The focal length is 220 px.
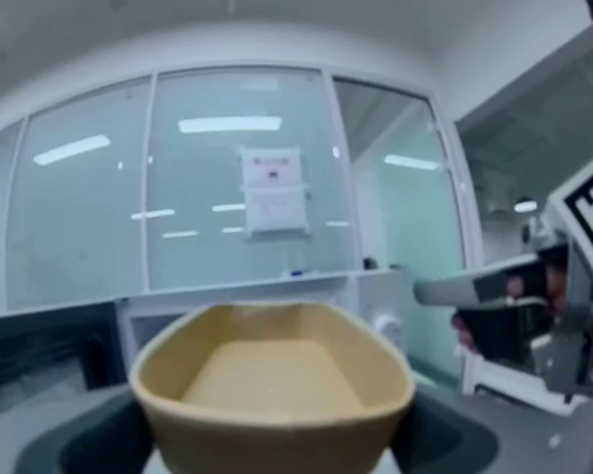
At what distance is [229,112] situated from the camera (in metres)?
1.201

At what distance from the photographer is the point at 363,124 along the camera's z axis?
67.59 inches

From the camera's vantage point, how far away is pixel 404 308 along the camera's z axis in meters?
0.300

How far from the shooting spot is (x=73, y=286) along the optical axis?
0.829 m

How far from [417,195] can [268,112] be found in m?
1.273

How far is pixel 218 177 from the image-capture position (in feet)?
3.640

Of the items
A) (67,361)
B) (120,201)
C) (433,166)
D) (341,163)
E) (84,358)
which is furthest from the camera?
(433,166)

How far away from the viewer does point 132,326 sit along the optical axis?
0.246 meters

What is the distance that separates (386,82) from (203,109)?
4.261ft

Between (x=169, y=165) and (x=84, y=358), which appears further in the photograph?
(x=169, y=165)

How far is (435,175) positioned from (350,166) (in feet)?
2.730

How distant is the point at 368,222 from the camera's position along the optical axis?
6.167 feet

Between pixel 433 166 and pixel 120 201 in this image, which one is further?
pixel 433 166

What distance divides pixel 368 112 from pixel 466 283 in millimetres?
1964

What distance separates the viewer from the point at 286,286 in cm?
29.5

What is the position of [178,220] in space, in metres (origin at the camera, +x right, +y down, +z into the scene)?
(-0.572, -0.095, 1.020)

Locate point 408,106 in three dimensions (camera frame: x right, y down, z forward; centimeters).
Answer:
(95.0, -111.5, 176.4)
